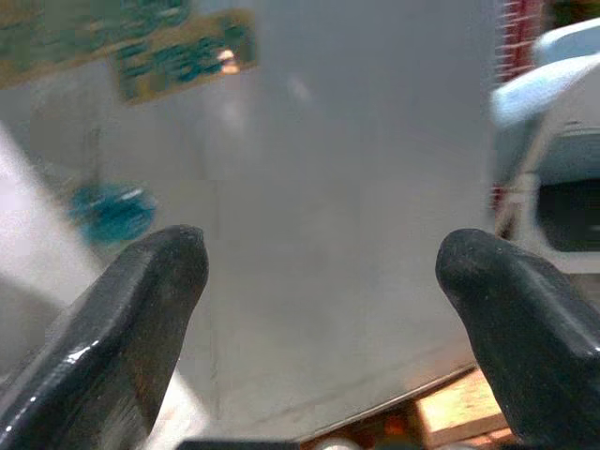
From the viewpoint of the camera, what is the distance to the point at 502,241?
0.084m

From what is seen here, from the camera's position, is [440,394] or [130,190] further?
[440,394]

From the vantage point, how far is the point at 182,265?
0.281ft

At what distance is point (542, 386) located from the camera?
6.5 cm

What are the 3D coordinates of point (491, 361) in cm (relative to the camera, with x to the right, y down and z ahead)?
(4.0, 2.9, 8.1)

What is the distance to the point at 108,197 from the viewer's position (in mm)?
345

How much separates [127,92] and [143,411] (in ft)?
0.980

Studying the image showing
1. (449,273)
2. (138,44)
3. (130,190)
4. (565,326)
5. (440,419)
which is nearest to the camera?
(565,326)

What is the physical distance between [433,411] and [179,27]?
0.701 m

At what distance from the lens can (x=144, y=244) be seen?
3.15 inches

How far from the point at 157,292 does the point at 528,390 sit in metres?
0.070

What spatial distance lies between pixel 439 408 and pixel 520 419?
70.4 centimetres

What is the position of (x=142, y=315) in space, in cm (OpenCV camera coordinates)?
(-2.7, 1.6, 6.5)

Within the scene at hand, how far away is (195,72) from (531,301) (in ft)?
1.021

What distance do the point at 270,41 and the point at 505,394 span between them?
314 mm

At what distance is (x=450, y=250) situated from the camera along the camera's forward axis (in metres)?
0.097

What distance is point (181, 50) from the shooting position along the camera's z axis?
303 mm

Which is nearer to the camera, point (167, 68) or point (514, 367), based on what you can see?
point (514, 367)

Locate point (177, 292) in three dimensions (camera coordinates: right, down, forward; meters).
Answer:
(-0.027, 0.015, 0.082)

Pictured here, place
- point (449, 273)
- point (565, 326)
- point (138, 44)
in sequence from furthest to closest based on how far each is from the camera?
point (138, 44) > point (449, 273) > point (565, 326)

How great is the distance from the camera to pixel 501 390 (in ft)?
0.255

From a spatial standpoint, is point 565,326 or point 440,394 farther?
point 440,394

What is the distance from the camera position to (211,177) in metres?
0.365
